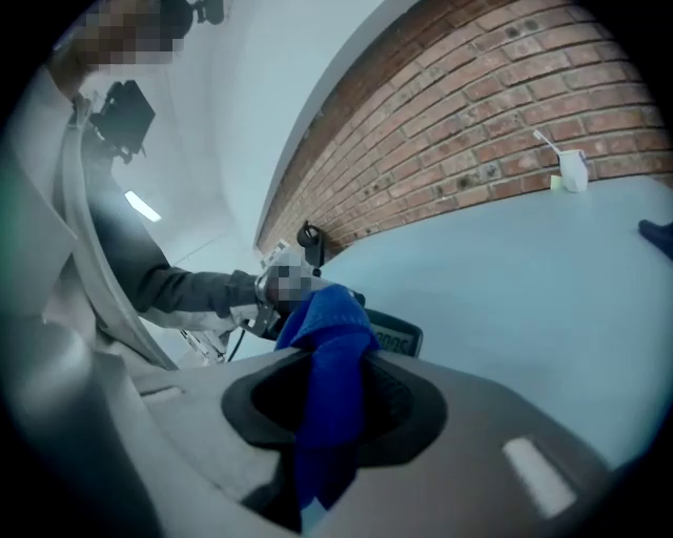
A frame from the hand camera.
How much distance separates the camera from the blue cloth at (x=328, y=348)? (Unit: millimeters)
I'd estimate 92mm.
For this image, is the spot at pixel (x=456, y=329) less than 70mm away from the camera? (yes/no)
no
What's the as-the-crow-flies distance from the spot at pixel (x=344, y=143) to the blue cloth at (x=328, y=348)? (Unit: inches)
About 33.0in, straight-line.
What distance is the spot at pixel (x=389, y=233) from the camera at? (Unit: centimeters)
It's 68.5cm away.
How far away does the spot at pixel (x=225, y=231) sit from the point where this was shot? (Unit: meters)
That's 3.348m.
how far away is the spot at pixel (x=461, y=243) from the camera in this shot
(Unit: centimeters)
31.0cm, roughly.
